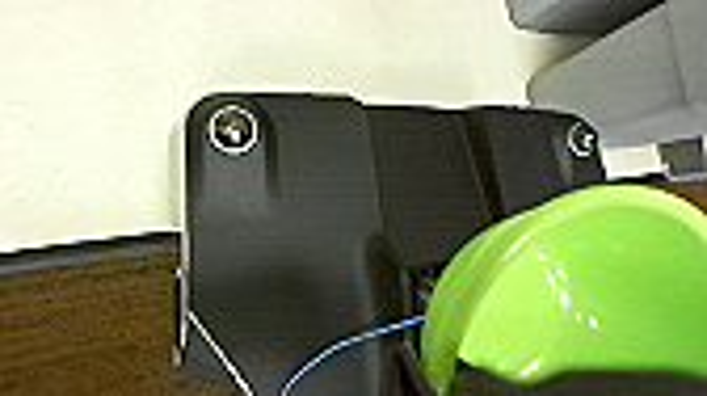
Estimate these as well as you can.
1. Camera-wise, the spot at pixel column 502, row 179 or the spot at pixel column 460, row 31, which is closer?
the spot at pixel column 502, row 179
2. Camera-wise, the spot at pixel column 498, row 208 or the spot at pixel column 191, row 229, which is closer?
the spot at pixel column 191, row 229
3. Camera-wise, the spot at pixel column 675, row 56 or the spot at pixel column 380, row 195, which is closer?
the spot at pixel column 380, row 195
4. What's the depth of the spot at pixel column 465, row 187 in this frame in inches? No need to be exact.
22 in
